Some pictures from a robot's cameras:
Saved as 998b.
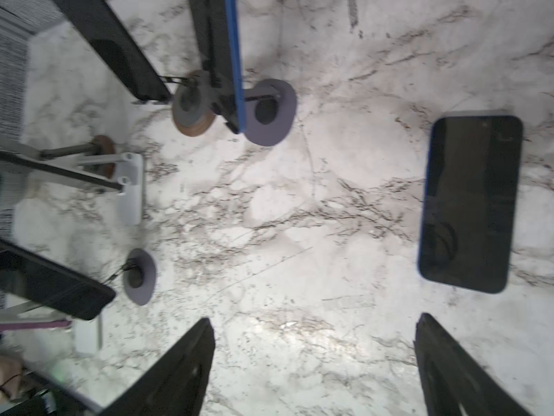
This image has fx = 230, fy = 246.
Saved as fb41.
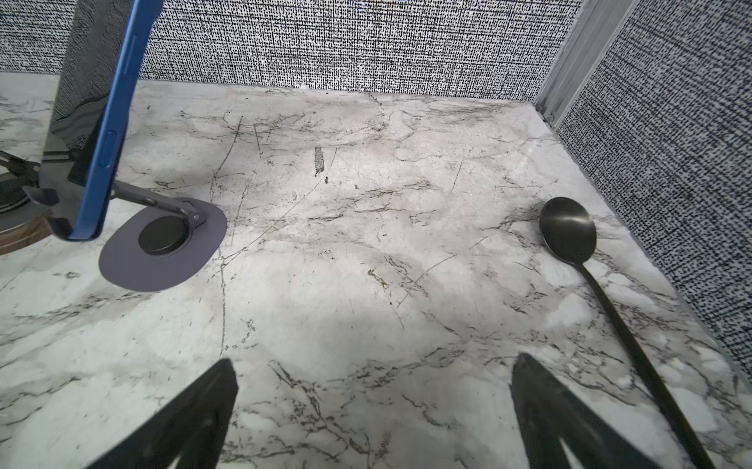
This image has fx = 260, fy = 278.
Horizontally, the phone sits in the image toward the left.
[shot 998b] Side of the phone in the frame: right.
